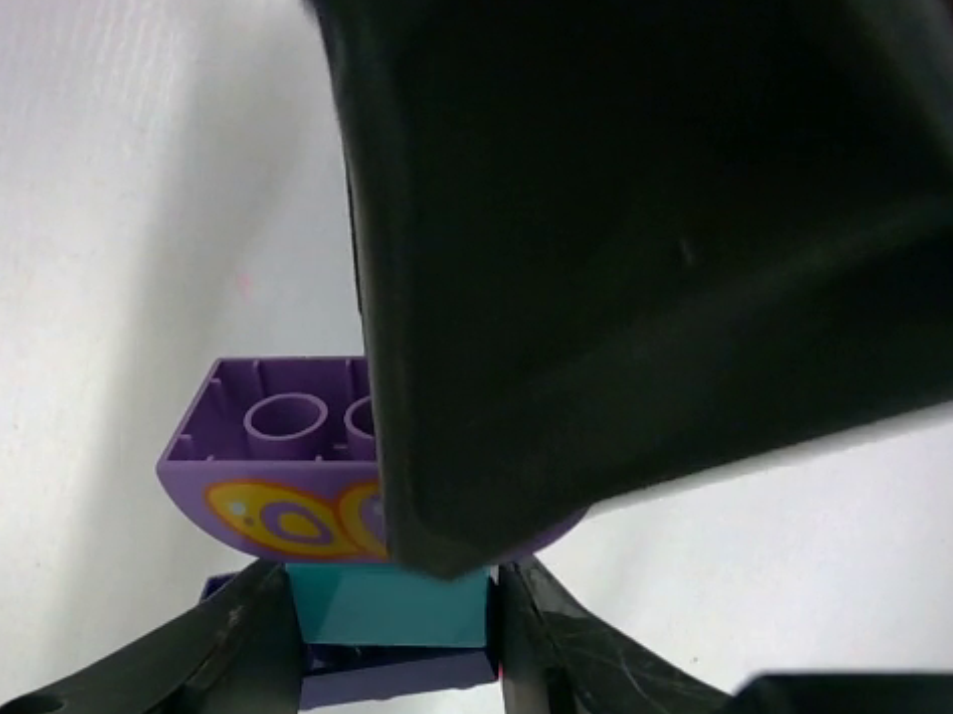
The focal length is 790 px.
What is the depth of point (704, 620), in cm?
27.5
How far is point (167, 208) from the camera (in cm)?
20.4
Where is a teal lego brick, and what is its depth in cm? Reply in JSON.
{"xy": [352, 606], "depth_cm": 12.9}
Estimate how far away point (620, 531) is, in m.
0.258
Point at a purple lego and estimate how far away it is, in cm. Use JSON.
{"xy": [268, 465], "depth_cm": 11.1}
